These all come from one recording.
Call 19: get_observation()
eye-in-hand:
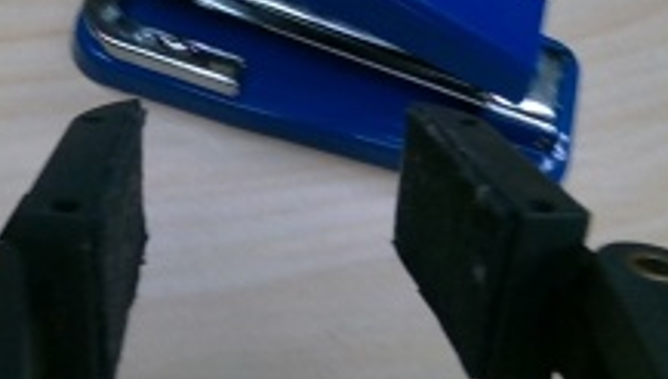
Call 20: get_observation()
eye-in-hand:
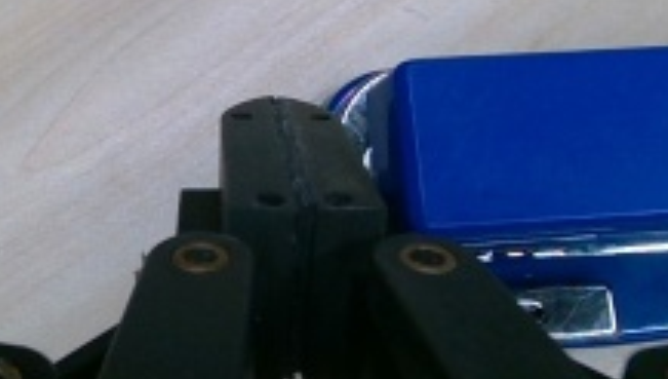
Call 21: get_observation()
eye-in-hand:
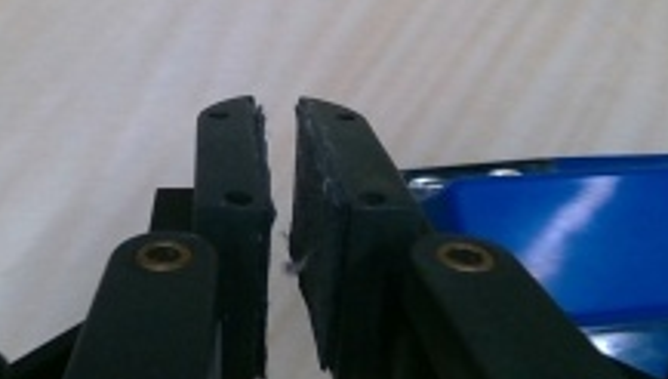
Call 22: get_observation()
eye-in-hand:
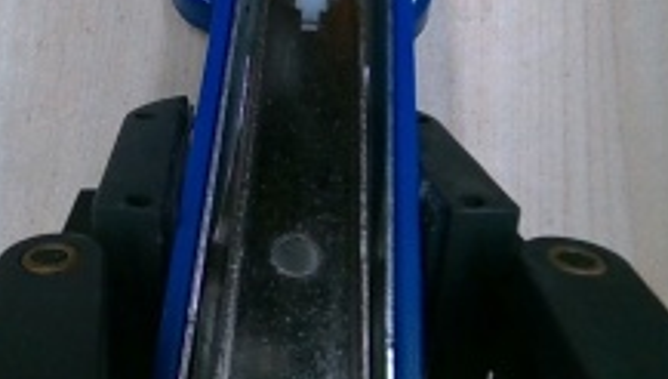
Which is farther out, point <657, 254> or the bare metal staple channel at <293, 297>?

point <657, 254>

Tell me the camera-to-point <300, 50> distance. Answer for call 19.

17.7 centimeters

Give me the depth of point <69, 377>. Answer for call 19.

8.0 centimeters

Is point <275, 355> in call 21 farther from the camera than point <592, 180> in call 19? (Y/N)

N

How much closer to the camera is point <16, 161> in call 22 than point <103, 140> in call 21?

4.2 centimeters

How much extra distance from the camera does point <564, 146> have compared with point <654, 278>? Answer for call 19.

10.3 centimeters

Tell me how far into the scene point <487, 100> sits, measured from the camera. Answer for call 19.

17.6 centimeters

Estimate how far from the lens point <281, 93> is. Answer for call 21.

17.4 centimeters

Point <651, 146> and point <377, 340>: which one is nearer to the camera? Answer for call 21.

point <377, 340>

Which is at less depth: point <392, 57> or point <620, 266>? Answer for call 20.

point <620, 266>

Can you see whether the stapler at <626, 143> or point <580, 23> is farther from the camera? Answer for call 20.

point <580, 23>

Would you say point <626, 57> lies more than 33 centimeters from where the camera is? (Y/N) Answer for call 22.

N

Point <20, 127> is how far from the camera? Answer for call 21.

16.1 centimeters

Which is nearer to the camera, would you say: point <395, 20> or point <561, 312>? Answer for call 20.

point <561, 312>

